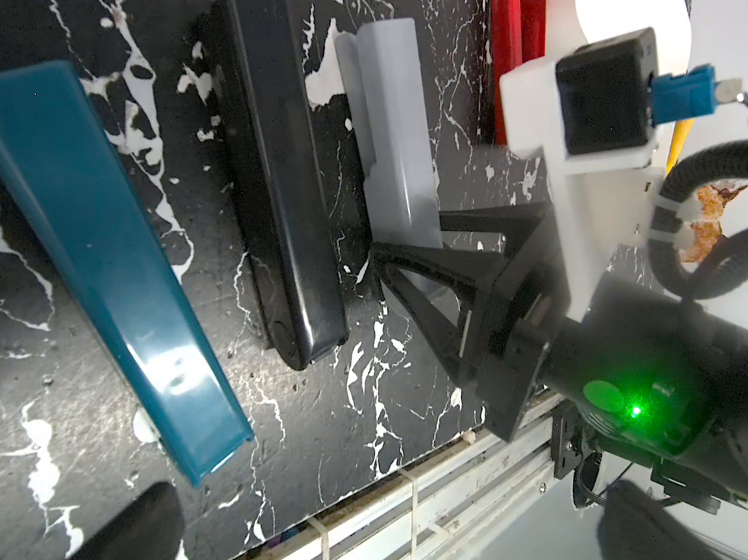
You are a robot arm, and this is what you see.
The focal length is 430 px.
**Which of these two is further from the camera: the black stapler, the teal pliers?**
Probably the black stapler.

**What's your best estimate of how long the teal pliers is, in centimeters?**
close to 12.9cm

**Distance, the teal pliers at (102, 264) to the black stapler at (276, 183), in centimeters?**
It's about 6.1cm.

